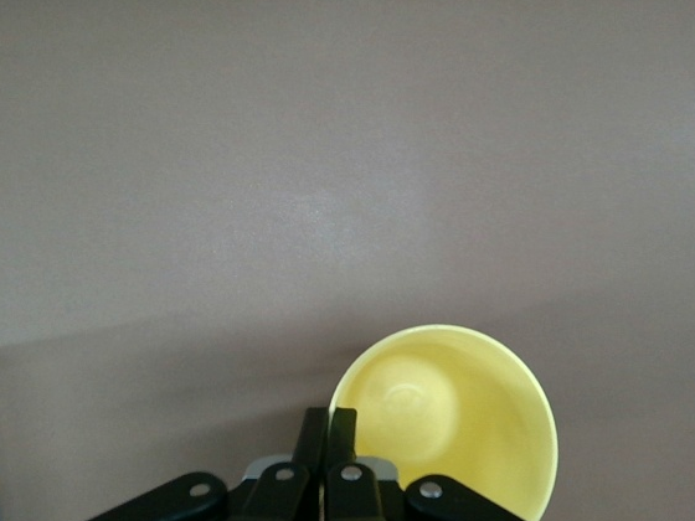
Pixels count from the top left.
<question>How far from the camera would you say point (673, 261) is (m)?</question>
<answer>0.278m.</answer>
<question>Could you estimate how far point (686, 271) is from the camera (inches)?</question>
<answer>10.9in.</answer>
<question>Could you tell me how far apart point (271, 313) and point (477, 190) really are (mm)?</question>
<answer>134mm.</answer>
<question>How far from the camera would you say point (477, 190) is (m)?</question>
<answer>0.271m.</answer>
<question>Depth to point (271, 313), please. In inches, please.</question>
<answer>10.3in.</answer>
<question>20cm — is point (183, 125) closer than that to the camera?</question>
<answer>No.</answer>
